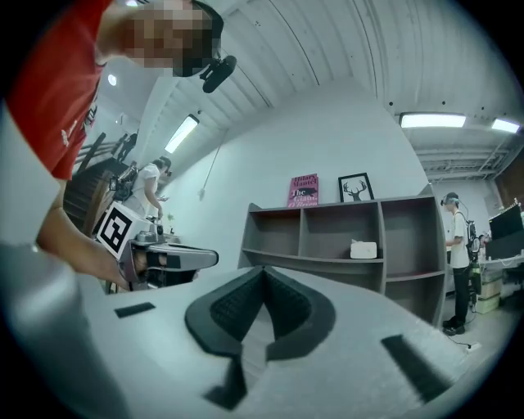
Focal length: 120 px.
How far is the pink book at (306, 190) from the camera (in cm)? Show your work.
True span: about 16.0 cm
Opposite edges: (289, 190), (318, 190)
Span in the image = 318 - 289 = 29 px
Distance = focal length * true span / span in the image = 120 * 16.0 / 29 = 66.2 cm
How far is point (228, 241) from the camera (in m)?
0.911
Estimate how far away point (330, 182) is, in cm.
62.7
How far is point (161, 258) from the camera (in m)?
0.125
